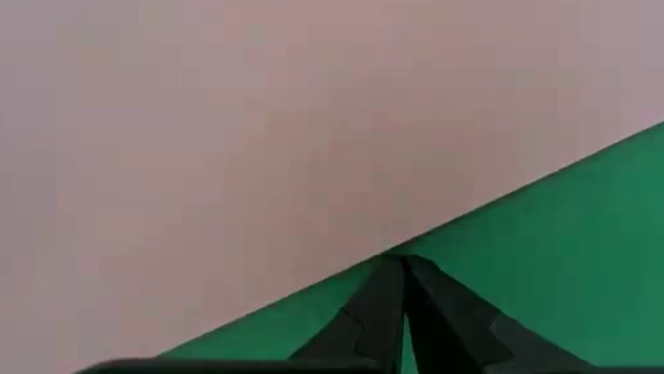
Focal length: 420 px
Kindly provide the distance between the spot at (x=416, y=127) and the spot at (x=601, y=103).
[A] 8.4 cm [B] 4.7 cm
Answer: [B] 4.7 cm
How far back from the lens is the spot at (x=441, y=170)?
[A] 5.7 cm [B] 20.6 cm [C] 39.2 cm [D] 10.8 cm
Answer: [D] 10.8 cm
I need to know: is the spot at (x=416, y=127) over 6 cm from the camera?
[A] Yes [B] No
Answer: [A] Yes
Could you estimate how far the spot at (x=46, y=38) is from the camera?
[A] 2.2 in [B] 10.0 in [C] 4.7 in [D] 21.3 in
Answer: [C] 4.7 in
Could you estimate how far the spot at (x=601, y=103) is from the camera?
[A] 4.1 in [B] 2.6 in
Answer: [A] 4.1 in
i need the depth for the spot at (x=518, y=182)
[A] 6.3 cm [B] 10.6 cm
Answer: [B] 10.6 cm
